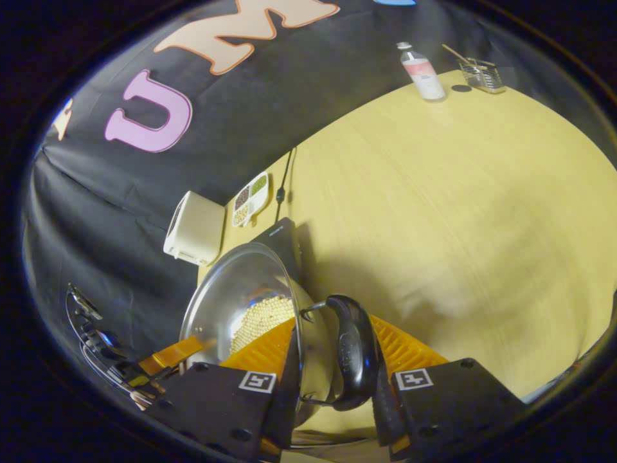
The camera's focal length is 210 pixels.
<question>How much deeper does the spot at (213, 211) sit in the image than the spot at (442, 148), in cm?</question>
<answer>37.3</answer>
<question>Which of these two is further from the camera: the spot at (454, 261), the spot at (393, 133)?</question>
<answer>spot at (393, 133)</answer>
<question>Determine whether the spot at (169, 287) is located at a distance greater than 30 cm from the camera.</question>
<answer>Yes</answer>
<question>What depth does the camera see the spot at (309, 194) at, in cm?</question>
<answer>45.0</answer>
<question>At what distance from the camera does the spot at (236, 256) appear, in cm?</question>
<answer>24.6</answer>
